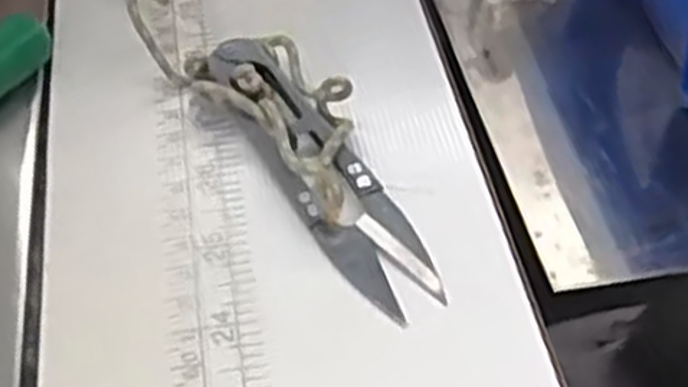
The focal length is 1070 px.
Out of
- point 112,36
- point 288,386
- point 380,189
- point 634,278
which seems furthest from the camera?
point 634,278

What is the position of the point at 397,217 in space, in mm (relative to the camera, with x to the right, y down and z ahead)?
(14, 6, 282)

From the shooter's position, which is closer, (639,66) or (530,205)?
(530,205)

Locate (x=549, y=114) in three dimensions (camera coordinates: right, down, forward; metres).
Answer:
(0.131, -0.051, 0.690)

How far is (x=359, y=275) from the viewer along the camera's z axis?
0.270m

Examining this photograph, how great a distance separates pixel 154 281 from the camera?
26.9cm

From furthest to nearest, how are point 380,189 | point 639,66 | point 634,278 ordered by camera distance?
1. point 639,66
2. point 634,278
3. point 380,189

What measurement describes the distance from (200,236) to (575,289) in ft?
1.169

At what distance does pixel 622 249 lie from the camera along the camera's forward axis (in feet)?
2.007

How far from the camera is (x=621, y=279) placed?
1.971ft

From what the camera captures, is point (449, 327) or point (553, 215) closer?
point (449, 327)

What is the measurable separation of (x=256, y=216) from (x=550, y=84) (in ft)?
1.526

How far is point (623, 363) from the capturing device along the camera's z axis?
440 mm

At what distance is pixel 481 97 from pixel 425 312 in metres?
0.454

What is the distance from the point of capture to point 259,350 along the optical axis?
0.840ft

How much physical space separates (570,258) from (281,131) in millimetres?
352

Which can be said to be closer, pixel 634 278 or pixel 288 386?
pixel 288 386

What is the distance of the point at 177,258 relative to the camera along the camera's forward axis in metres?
0.275

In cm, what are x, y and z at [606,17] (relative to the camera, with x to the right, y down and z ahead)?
(18.5, -12.4, 75.9)

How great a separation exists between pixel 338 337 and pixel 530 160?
16.51 inches

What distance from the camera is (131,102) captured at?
317mm

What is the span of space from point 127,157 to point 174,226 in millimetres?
31

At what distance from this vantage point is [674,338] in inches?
16.65
